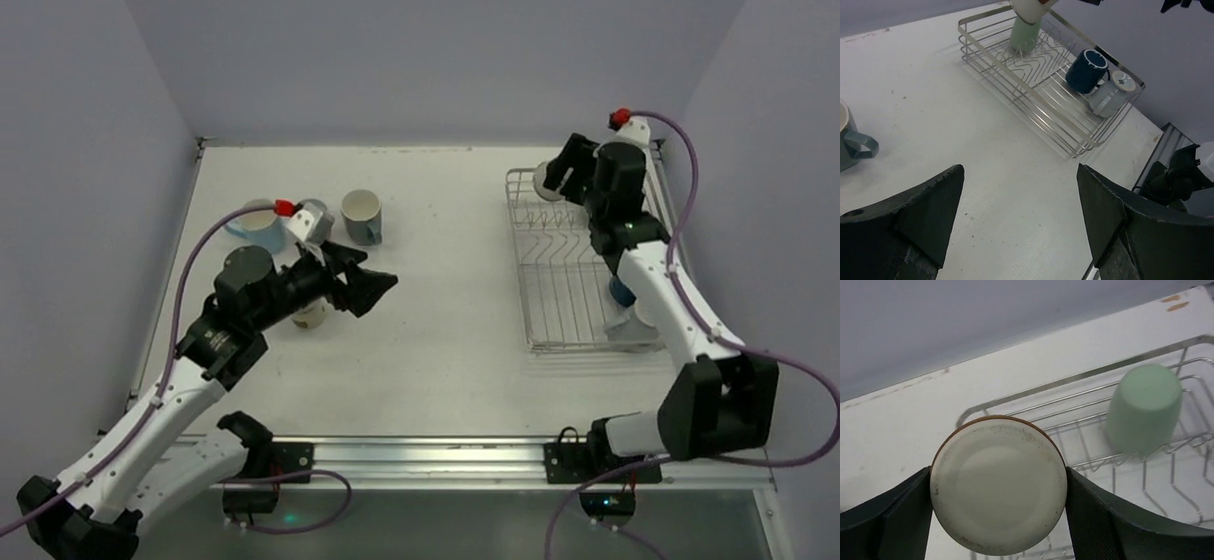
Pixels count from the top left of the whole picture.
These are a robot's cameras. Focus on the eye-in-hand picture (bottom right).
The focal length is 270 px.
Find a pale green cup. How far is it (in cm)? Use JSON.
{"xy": [1142, 409], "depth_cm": 25.6}
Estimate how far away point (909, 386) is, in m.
0.525
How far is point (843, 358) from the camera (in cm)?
49.4
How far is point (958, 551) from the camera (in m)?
0.391
